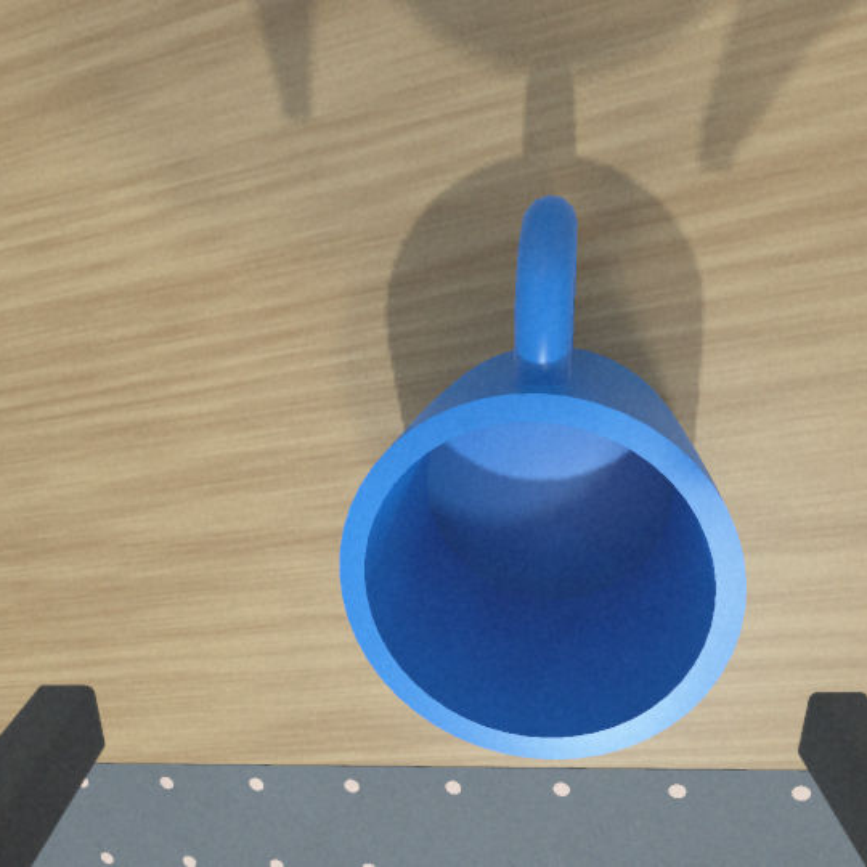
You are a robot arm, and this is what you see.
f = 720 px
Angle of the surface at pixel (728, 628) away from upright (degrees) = 90
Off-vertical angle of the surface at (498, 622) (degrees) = 2
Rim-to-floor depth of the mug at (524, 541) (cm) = 5.1
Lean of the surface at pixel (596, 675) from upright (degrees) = 1
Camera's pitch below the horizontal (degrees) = 70
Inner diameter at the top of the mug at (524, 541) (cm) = 6.2
